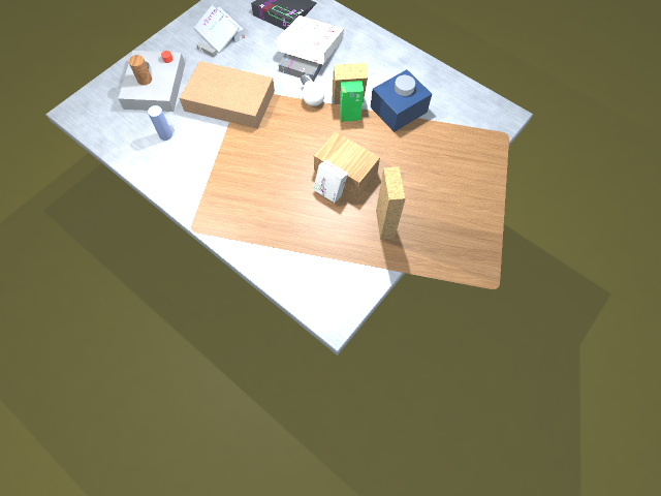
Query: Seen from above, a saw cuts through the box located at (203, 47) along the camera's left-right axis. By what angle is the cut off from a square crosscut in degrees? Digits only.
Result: 58
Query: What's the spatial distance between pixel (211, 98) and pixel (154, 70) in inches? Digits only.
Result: 7.2
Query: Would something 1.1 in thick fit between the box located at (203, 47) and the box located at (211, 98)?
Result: yes
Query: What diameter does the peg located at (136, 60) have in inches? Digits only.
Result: 1.4
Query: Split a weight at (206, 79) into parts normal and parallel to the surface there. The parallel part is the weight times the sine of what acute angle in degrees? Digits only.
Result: 0
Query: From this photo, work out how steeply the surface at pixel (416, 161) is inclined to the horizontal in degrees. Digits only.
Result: 0
